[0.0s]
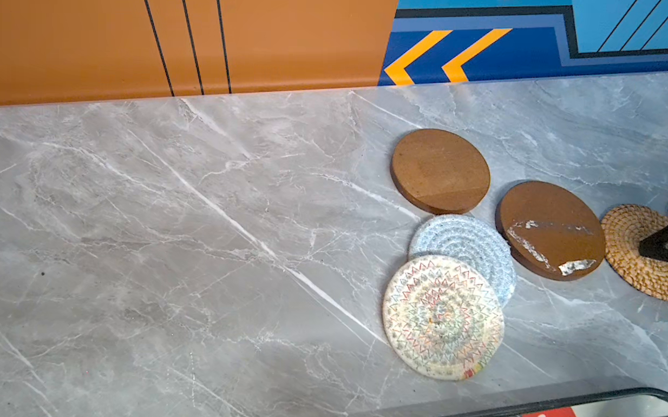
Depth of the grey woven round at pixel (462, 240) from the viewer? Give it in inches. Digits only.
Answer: 14.8
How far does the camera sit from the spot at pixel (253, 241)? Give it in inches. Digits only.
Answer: 13.8
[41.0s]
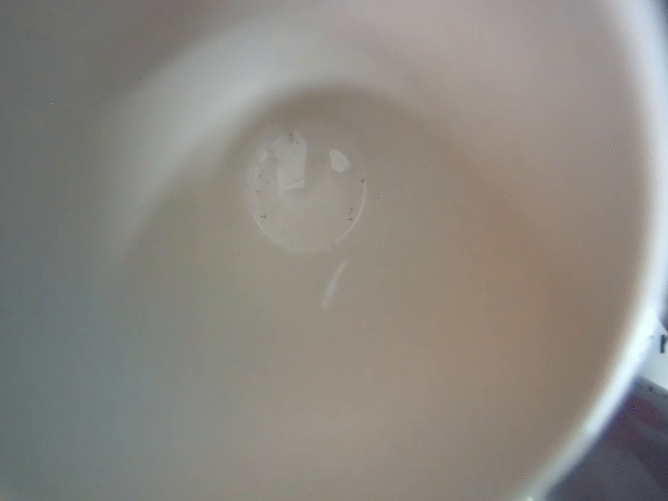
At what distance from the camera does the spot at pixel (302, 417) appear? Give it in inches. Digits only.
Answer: 2.8
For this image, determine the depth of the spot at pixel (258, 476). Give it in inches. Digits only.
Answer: 2.4
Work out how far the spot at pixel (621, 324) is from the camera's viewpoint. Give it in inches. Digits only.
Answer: 1.8
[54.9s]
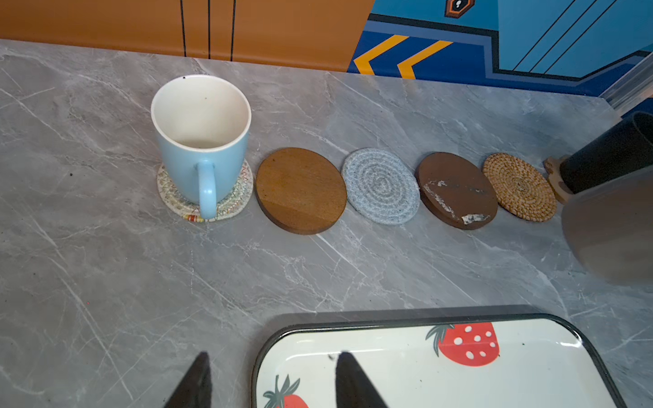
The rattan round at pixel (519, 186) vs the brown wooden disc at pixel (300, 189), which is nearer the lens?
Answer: brown wooden disc
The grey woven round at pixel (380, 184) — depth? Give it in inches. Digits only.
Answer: 15.9
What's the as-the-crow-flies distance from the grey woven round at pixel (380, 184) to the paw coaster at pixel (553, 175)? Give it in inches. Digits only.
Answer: 11.5
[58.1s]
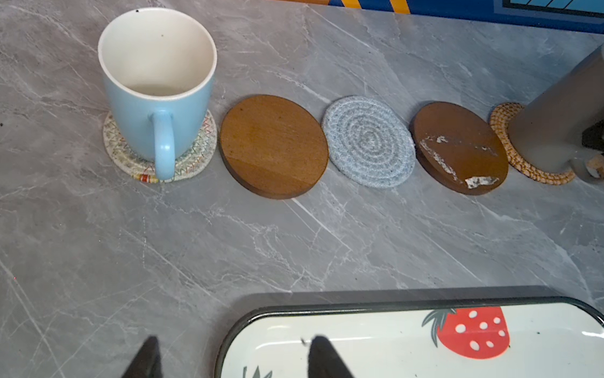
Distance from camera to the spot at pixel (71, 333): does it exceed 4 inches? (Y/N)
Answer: Y
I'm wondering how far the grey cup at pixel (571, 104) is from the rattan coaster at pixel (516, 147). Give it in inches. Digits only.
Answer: 2.8
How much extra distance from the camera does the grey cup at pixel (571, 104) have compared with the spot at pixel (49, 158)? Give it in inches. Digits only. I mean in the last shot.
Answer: 4.8
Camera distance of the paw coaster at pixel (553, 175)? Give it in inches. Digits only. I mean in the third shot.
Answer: 20.4
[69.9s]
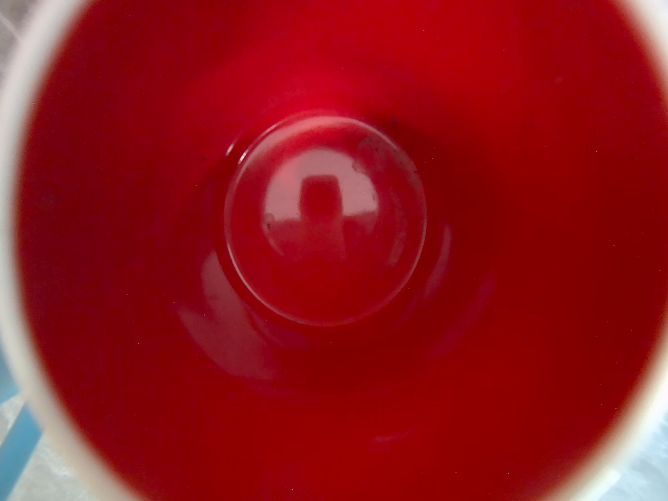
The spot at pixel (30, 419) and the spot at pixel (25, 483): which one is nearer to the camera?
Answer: spot at pixel (30, 419)
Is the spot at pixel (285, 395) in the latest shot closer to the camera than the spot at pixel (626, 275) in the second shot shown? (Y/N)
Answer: N
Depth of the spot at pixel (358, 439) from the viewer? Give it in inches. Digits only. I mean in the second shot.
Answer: 2.9
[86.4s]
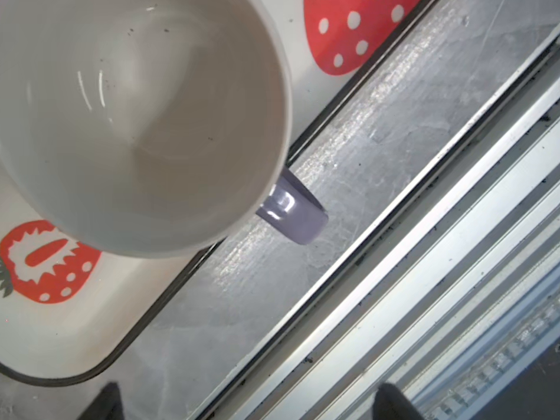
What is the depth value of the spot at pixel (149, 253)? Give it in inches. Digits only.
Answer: 4.8
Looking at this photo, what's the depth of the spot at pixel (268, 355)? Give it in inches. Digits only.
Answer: 10.3
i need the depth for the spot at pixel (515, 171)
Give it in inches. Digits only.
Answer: 9.5
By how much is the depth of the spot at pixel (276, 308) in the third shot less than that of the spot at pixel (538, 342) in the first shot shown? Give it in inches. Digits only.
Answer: 1.8
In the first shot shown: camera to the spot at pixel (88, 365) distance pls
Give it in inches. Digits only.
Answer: 10.8
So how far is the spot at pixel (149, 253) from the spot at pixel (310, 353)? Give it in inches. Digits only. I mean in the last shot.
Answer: 7.1
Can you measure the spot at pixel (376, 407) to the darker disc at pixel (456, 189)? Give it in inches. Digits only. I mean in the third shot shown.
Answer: 15.6
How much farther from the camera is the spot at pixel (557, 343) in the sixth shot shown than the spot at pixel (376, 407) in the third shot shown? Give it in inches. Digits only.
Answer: 8.3
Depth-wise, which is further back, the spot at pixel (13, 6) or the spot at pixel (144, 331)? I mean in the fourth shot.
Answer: spot at pixel (13, 6)
